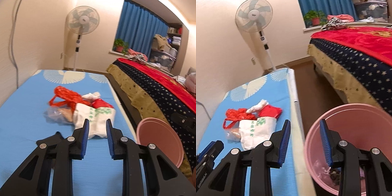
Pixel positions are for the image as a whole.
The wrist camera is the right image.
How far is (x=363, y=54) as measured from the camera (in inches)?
10.84

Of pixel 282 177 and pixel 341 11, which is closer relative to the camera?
pixel 282 177

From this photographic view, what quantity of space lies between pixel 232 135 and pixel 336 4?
8.262 feet

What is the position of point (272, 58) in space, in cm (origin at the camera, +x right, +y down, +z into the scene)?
(-32.5, -57.4, 151.5)

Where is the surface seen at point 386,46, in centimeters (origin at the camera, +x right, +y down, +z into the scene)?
(29.3, -16.6, 23.2)

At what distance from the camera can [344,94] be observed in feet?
1.659

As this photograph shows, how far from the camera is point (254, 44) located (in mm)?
1387

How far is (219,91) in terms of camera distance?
1.953ft

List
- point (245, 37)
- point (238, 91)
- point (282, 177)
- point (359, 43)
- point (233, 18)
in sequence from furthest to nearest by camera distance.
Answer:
point (245, 37) > point (233, 18) > point (238, 91) > point (359, 43) > point (282, 177)

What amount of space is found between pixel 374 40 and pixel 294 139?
1.497ft

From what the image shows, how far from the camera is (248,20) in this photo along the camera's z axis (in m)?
0.926

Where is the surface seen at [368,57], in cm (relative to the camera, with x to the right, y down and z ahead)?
(21.6, -11.9, 25.5)

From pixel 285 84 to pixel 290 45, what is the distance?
3.952 ft

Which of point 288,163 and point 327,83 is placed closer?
point 288,163

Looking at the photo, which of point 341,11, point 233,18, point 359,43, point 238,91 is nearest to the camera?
point 359,43

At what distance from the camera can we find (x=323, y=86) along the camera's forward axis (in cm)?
105.6

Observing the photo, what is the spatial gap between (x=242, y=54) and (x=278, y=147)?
1.181m

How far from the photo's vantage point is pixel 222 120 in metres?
0.424

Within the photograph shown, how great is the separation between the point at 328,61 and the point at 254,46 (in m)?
1.230

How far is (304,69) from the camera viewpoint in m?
1.445

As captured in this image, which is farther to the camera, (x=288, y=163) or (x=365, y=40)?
(x=365, y=40)

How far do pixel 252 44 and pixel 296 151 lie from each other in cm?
155.9

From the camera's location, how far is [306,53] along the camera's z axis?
5.052ft
